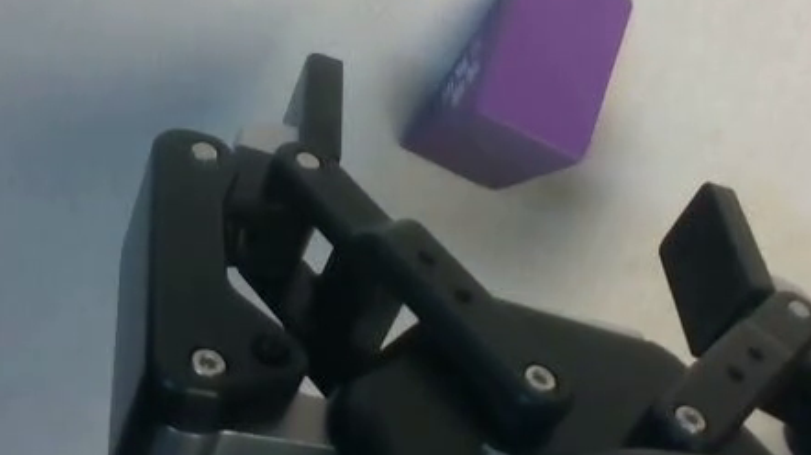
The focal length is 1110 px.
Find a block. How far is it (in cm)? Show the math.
Location: (520, 68)
Endpoints: (468, 40), (595, 121)
Size in the image = √((595 − 468)² + (121 − 40)²) = 151 px
True size ≈ 3.5 cm
Distance = focal length × true size / size in the image = 1110 × 3.5 / 151 = 25.7 cm
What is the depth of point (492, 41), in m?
0.24
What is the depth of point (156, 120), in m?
0.27
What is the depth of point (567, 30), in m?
0.24
